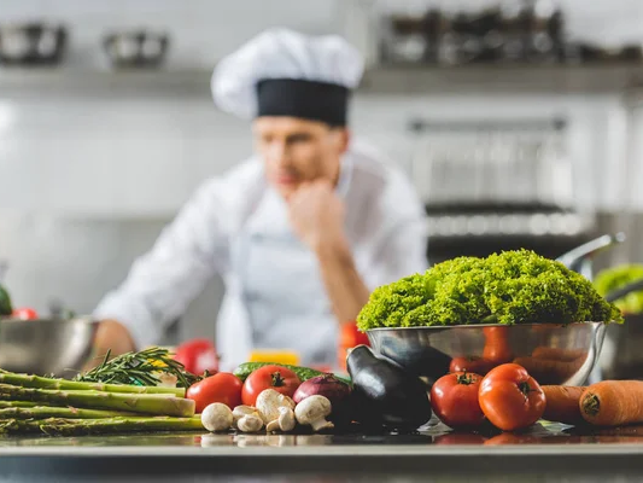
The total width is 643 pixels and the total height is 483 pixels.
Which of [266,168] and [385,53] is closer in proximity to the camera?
[266,168]

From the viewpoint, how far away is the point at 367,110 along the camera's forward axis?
487cm

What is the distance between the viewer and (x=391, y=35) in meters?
4.84

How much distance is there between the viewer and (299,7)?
5.00 m

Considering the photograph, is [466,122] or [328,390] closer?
[328,390]

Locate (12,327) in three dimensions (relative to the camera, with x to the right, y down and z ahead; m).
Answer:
(-0.56, 0.16, 1.67)

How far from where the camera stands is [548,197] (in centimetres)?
456

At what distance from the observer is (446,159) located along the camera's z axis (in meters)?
4.64

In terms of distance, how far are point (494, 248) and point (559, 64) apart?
3.07 feet

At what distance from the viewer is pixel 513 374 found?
1.05m

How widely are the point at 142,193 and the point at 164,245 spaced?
1.23 meters

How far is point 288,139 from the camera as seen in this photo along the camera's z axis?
11.4ft

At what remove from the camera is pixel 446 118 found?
4816 mm

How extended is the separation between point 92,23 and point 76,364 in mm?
3654

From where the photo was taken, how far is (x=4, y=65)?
4.62 metres

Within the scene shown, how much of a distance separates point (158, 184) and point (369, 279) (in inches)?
60.6

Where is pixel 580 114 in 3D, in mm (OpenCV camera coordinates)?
(1370, -672, 4813)

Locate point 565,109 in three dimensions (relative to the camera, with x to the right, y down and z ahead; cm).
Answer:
(129, -70, 482)

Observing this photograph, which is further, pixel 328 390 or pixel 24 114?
pixel 24 114

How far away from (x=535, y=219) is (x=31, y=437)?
3622 millimetres

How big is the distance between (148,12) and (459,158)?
1.88 meters

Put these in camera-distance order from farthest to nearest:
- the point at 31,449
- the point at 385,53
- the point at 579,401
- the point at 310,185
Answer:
the point at 385,53
the point at 310,185
the point at 579,401
the point at 31,449

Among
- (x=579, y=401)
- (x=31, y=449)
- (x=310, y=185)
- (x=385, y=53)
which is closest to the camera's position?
(x=31, y=449)
